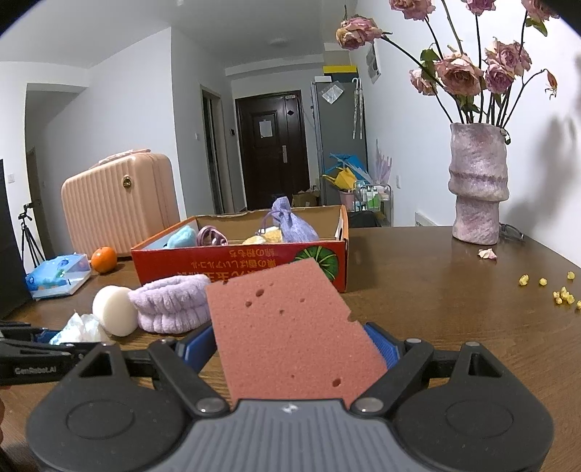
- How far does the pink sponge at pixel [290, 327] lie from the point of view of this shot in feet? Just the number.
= 0.4
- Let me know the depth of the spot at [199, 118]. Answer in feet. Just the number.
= 9.7
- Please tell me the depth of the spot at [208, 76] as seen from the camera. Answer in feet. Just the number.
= 10.1
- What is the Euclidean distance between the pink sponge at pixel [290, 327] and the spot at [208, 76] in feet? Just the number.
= 13.7
